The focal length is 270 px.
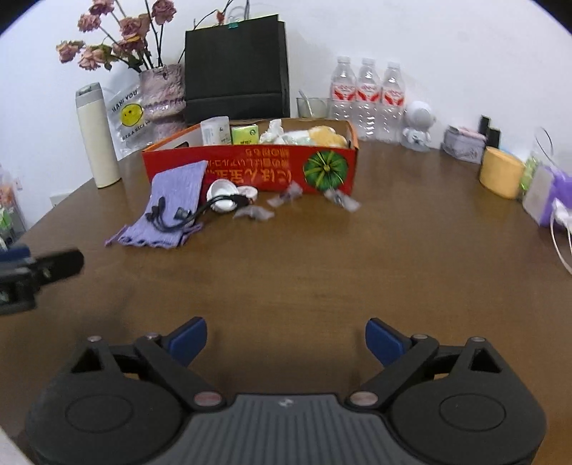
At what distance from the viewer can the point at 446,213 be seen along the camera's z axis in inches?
12.68

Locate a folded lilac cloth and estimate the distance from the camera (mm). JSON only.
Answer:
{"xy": [171, 211], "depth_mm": 317}

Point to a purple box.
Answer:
(547,195)

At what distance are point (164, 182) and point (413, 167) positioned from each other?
1.476 ft

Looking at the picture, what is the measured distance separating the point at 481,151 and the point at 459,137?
0.084 meters

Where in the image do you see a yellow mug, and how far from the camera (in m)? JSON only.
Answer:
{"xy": [501, 171], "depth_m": 0.366}

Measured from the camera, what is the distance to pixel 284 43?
463mm

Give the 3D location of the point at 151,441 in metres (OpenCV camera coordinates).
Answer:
(-0.027, 0.036, 0.038)

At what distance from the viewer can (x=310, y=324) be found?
0.628ft

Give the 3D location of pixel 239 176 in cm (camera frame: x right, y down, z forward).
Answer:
(-6.6, -11.3, 35.2)

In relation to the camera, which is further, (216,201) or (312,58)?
(312,58)

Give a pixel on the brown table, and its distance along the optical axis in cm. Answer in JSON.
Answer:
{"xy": [357, 268], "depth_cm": 23.7}

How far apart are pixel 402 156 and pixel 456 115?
0.271m

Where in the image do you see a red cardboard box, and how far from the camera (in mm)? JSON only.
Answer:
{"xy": [250, 171], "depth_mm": 346}

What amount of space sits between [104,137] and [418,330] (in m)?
0.595

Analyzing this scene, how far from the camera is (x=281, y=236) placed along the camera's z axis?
28.0 centimetres

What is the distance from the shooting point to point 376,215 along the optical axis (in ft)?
1.030

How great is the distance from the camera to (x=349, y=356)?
0.169m

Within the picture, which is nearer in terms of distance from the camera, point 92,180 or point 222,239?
point 222,239

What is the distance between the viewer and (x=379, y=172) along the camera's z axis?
0.433 metres

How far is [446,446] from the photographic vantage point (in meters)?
0.035

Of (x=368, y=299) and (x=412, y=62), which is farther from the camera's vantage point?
(x=412, y=62)

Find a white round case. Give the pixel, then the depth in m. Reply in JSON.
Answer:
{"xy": [223, 195], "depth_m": 0.299}
